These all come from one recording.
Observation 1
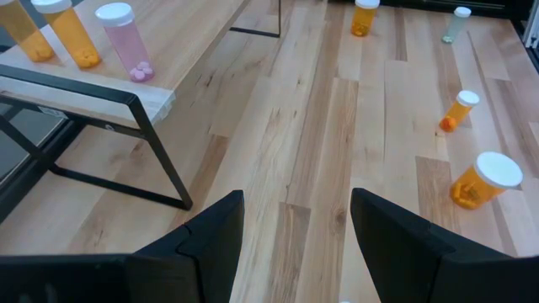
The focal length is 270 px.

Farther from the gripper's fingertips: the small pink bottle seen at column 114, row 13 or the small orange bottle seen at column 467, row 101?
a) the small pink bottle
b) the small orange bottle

b

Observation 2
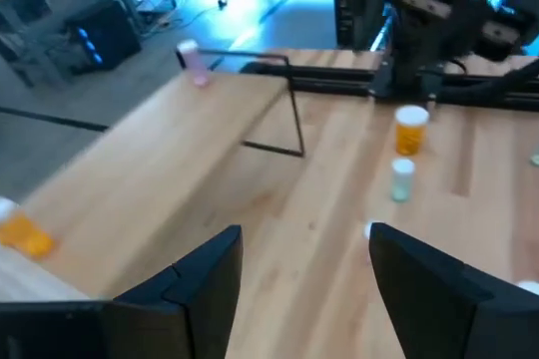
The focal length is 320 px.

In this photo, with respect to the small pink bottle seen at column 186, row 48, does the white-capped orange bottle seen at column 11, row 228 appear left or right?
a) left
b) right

a

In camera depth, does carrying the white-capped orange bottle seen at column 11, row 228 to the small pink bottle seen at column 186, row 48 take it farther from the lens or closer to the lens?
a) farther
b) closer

a

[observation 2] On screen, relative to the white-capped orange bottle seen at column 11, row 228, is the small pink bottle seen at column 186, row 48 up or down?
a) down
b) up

b

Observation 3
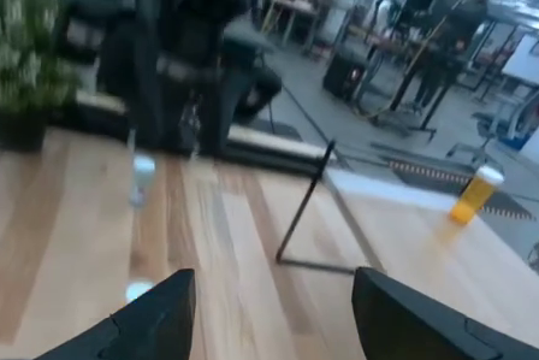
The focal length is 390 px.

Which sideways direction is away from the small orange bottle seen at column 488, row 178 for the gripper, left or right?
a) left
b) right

a

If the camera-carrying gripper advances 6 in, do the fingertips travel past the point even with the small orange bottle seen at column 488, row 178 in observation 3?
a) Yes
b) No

b

